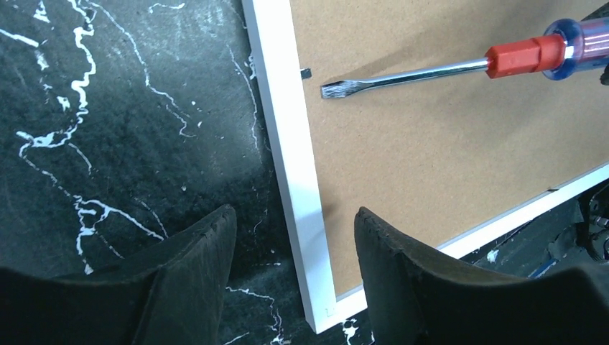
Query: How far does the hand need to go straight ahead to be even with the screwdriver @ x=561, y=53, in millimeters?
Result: 33
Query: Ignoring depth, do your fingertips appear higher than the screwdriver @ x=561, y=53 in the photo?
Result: no
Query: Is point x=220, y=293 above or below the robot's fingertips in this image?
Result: below
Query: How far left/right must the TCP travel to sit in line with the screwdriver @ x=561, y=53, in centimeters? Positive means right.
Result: +10.6
